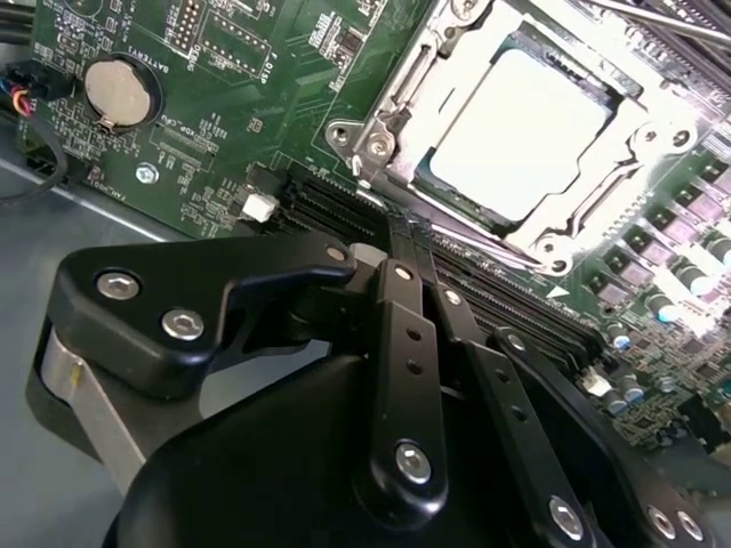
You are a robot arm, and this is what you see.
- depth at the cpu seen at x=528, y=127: 5.4 in
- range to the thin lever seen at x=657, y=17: 4.9 in
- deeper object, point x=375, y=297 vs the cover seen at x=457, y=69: the cover seen at x=457, y=69
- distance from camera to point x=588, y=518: 2.7 in
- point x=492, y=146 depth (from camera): 5.5 in
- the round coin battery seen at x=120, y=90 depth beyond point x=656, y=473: 1.9 in
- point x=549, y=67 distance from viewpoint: 5.0 in
